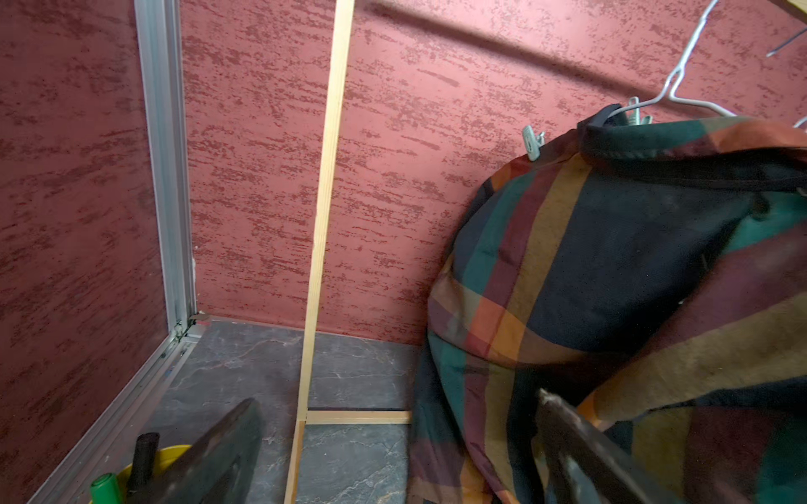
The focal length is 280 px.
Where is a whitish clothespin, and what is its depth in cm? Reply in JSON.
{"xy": [534, 142], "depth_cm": 37.1}
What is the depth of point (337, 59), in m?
0.216
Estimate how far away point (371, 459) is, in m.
0.402
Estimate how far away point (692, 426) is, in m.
0.194
